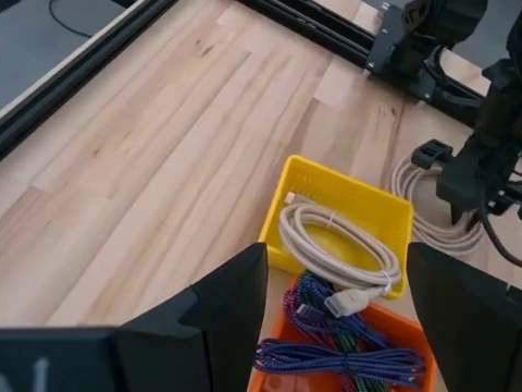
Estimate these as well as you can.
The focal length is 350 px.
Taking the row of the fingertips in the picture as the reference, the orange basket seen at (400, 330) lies below it.
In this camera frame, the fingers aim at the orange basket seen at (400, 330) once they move down.
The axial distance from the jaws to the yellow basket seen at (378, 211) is 283 millimetres.
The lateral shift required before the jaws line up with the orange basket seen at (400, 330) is 78 millimetres right.
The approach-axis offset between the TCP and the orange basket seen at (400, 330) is 180 millimetres.
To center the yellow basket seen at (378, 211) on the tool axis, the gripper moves 70 millimetres right and 98 millimetres down.
